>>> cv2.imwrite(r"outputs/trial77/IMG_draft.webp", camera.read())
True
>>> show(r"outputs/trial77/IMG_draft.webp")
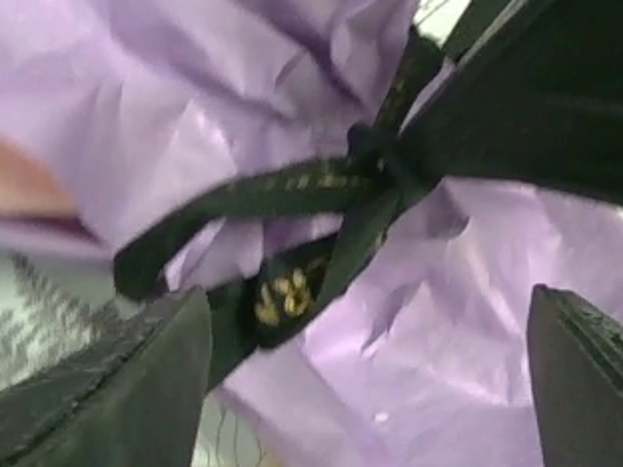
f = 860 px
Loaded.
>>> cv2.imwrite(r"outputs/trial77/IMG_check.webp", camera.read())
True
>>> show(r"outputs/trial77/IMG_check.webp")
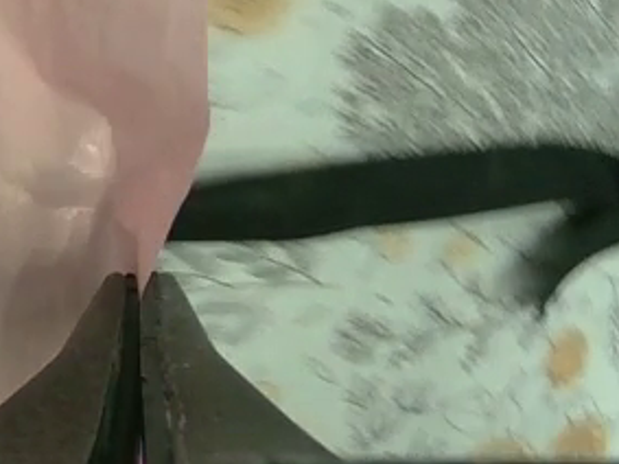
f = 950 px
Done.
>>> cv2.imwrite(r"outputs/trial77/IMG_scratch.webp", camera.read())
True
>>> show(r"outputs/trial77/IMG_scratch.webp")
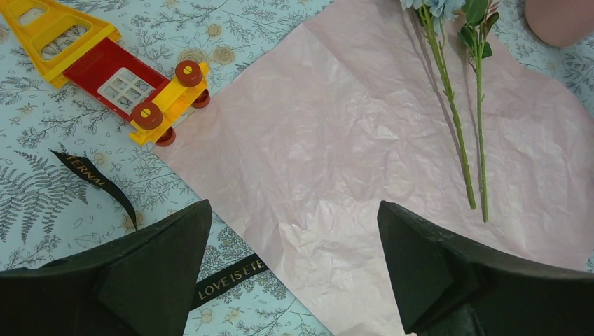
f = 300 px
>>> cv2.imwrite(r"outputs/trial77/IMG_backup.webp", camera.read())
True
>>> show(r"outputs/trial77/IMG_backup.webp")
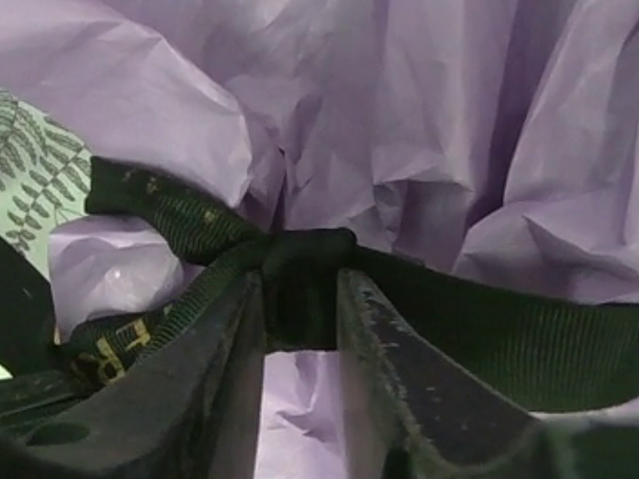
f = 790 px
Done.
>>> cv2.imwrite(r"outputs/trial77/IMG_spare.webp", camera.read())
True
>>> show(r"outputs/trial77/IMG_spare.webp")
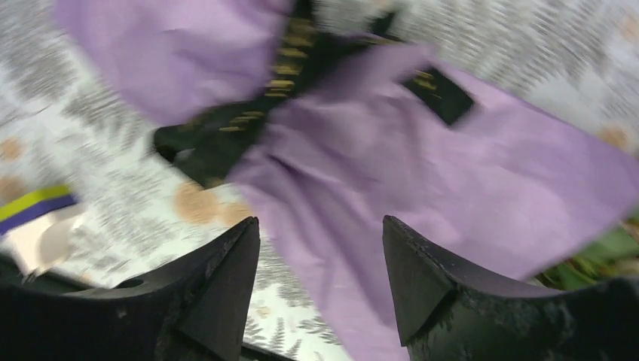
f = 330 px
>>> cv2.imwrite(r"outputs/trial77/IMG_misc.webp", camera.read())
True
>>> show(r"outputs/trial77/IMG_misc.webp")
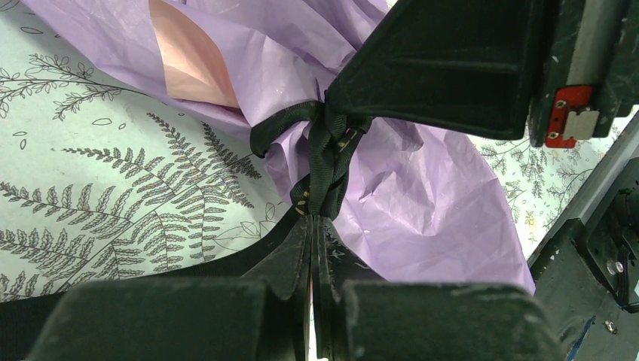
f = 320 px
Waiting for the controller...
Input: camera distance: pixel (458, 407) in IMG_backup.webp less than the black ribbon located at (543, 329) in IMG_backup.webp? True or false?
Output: True
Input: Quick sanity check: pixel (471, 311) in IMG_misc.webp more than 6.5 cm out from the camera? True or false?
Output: False
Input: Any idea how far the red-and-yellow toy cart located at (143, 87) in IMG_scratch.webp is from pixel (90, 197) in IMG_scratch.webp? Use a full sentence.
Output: From the red-and-yellow toy cart located at (143, 87) in IMG_scratch.webp to pixel (90, 197) in IMG_scratch.webp it is 14 cm.
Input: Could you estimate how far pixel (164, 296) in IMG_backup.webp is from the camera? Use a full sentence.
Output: Measured from the camera, pixel (164, 296) in IMG_backup.webp is 15 cm away.
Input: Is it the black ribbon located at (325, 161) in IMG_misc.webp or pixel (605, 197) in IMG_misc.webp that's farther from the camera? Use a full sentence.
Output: Of the black ribbon located at (325, 161) in IMG_misc.webp and pixel (605, 197) in IMG_misc.webp, the more remote from the camera is pixel (605, 197) in IMG_misc.webp.
